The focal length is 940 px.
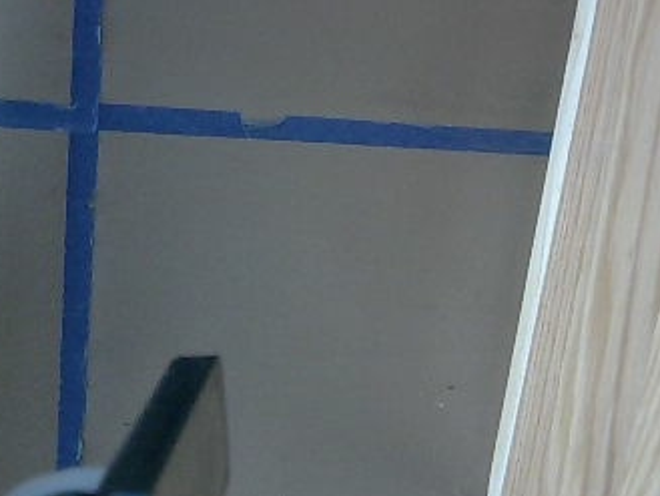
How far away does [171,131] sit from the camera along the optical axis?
1.138ft

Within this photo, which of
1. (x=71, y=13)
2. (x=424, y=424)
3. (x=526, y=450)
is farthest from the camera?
(x=424, y=424)

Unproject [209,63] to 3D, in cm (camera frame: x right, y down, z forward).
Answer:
(-4.3, -6.7, 34.0)

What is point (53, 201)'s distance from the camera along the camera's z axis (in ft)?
1.145

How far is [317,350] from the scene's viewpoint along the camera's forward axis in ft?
1.267

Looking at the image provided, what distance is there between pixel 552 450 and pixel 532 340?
0.152ft

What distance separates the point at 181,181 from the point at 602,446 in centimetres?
17.7

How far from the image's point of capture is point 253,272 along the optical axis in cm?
37.0

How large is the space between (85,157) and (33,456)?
0.120 metres

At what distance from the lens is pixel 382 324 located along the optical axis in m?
0.387

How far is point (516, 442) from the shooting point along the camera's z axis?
391 mm

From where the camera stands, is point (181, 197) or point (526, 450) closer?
point (181, 197)

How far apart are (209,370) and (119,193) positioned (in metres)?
0.220

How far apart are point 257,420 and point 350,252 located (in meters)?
0.079

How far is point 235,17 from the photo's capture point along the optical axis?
1.103 feet

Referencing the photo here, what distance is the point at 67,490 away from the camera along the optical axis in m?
0.115

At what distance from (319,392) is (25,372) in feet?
0.367

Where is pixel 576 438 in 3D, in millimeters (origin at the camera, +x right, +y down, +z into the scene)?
(89, 69, 338)

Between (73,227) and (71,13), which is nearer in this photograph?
(71,13)

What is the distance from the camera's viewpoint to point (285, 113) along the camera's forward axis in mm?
351

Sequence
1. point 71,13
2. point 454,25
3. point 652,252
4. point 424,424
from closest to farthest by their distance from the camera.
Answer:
point 652,252, point 71,13, point 454,25, point 424,424

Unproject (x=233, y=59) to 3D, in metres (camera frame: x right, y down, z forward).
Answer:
(-0.035, -0.068, 0.341)

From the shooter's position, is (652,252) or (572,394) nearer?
(652,252)
